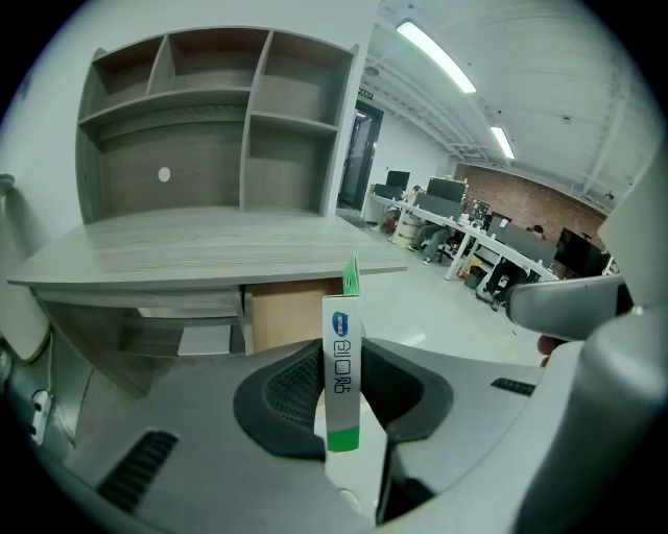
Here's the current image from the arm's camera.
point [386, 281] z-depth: 5.5 feet
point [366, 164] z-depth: 10.4 feet
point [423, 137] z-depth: 10.1 feet
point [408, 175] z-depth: 8.4 feet
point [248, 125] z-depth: 1.0 feet
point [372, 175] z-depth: 10.8 feet
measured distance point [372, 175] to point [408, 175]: 3.2 feet
